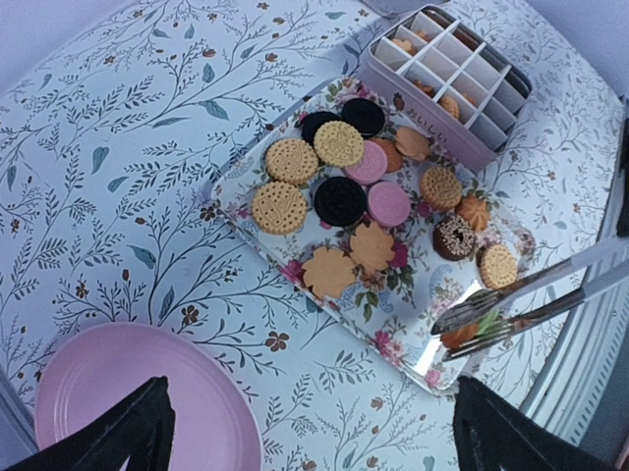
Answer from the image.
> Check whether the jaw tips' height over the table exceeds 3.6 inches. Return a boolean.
True
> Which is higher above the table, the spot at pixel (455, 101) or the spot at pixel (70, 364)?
The spot at pixel (455, 101)
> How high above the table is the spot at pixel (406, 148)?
0.9 inches
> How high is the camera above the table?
11.1 inches
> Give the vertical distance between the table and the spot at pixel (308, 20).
0.0 inches
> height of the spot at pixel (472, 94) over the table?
1.5 inches
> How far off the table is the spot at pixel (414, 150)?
0.9 inches
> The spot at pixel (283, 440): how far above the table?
0.0 inches
